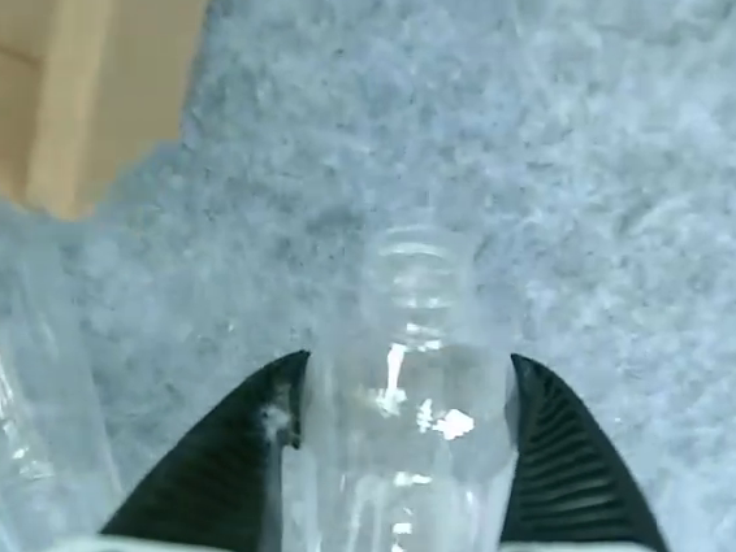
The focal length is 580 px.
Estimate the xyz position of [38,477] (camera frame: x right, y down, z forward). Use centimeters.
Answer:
(-9.0, 5.5, 16.7)

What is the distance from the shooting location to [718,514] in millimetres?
147

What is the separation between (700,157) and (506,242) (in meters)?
0.038

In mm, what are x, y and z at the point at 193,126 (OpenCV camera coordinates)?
(-33, -28, 111)

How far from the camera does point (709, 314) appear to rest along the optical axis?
0.389 feet

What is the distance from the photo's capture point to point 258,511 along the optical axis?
0.087 m

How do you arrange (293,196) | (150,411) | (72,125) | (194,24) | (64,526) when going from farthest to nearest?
1. (64,526)
2. (150,411)
3. (293,196)
4. (194,24)
5. (72,125)

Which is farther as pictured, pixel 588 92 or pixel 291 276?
pixel 291 276

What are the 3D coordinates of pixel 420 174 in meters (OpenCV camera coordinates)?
(0.010, -0.019, 0.111)

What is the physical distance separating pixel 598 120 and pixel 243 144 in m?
0.065

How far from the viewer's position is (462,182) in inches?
4.35

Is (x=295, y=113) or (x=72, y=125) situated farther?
(x=295, y=113)

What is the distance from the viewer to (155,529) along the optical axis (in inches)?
3.03

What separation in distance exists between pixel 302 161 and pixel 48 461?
11.4cm

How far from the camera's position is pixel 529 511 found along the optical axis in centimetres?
8.2

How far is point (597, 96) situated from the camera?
10.0 centimetres

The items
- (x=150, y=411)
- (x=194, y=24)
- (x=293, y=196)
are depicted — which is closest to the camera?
(x=194, y=24)

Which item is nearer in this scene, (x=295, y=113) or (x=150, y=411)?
(x=295, y=113)

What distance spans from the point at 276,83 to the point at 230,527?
2.85 inches

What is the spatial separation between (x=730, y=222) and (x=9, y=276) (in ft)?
0.491

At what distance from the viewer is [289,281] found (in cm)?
12.6

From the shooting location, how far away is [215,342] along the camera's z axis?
136mm

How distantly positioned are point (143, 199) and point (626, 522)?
102 mm
